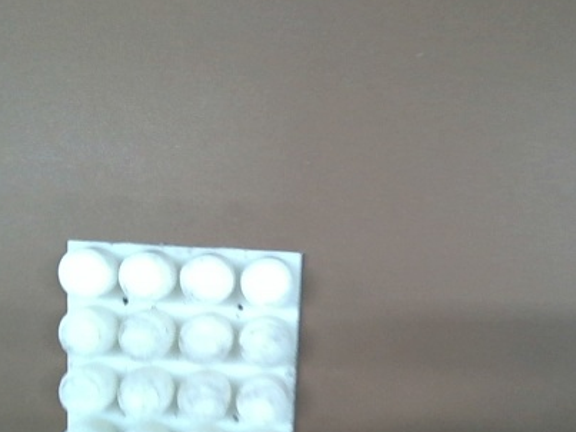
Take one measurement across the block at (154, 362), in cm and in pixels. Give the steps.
True size ~ 12.6 cm
Edges: (67, 358), (296, 370)
Apparent size = sqrt((296 - 67)**2 + (370 - 358)**2) = 229 px
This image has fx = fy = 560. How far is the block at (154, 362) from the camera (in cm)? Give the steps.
Depth = focal length * true size / apparent size = 560 * 12.6 / 229 = 30.8 cm
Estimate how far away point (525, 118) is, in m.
0.292
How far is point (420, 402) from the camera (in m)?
0.311
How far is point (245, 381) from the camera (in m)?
0.308
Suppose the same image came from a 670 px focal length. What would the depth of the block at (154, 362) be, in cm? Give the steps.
Depth = focal length * true size / apparent size = 670 * 12.6 / 229 = 36.9 cm
